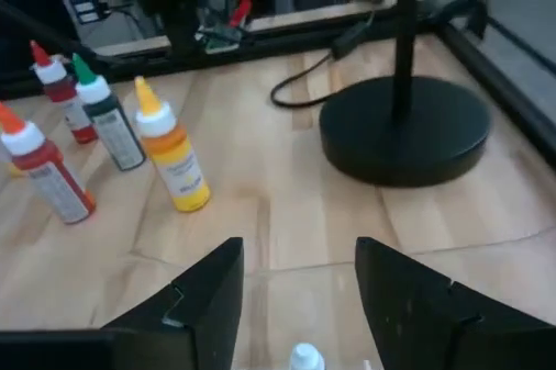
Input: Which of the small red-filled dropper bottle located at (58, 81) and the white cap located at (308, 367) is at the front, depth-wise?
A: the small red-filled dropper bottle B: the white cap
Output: B
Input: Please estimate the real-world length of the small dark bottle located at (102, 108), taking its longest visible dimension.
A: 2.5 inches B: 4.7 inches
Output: B
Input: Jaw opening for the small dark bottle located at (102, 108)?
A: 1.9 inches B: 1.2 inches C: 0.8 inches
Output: B
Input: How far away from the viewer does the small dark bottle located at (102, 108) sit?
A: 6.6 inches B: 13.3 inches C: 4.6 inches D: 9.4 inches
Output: B
